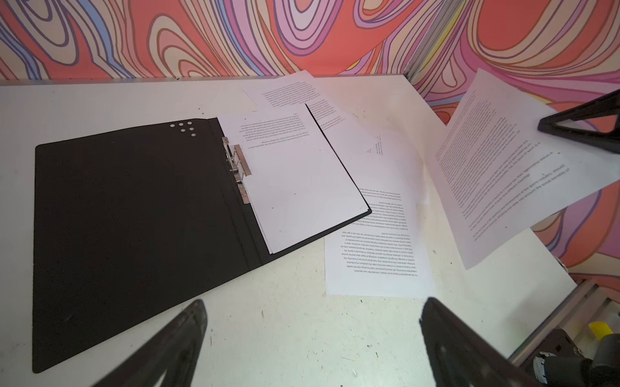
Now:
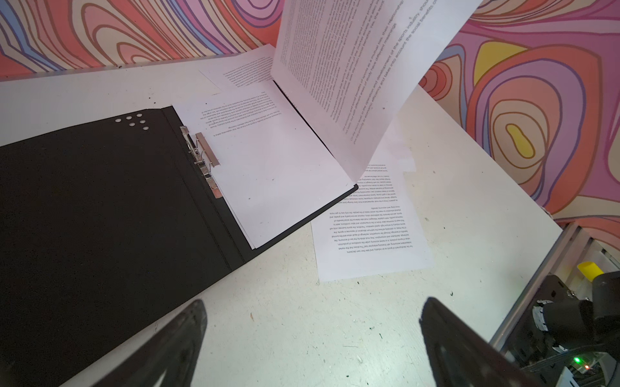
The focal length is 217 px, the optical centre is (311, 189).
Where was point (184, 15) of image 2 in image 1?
[236, 42]
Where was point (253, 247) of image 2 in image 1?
[271, 252]
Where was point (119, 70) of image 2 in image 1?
[177, 82]
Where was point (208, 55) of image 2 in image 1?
[251, 75]
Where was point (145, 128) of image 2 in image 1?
[193, 134]
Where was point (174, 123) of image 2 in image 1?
[217, 133]
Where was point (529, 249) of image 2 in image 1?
[537, 298]
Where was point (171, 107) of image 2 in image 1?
[216, 119]
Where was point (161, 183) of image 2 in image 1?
[201, 184]
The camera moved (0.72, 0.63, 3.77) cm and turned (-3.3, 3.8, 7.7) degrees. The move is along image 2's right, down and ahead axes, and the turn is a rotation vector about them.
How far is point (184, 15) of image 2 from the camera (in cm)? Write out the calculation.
Same point in image 1: (236, 42)
Lens distortion: small, but non-square pixels can throw off triangulation
Depth by eye: about 44.2 cm
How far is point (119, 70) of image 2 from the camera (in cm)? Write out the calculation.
Same point in image 1: (177, 82)
Lens distortion: small, but non-square pixels can throw off triangulation
Depth by eye: about 41.3 cm
